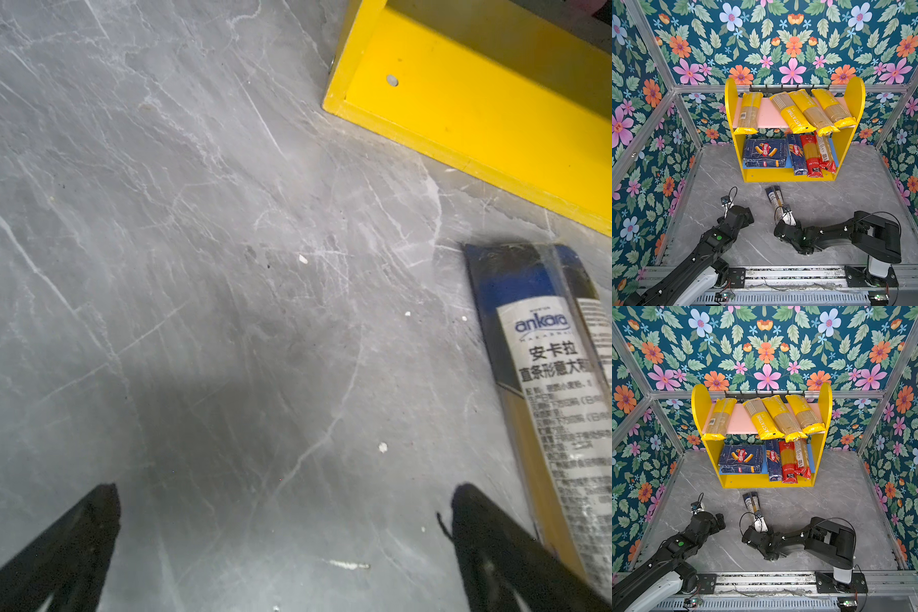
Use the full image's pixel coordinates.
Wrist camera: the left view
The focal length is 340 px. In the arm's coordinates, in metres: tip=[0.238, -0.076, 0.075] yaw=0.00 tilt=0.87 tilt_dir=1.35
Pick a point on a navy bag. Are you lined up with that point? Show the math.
Navy bag: at (570, 404)
Spot straight below the gripper: (247, 486)
Gap right in the image: about 0.159 m
Gap up in the image: about 0.033 m
Image right, in the arm's axes = (cos(yaw), sin(yaw)) = (cos(0.00), sin(0.00)) = (1.000, 0.000)
Image up, in the arm's axes = (-sin(yaw), cos(yaw)) = (0.000, 1.000)
Move = gap right * image right + gap up * image up = 0.159 * (1.000, 0.000) + 0.033 * (0.000, 1.000) = (0.159, 0.033) m
Target = tip + move = (0.238, -0.076) + (0.159, 0.033) = (0.397, -0.043) m
Distance to move = sqrt(0.159^2 + 0.033^2) = 0.162 m
Lined up (within 0.02 m)? 0.162 >= 0.02, so no
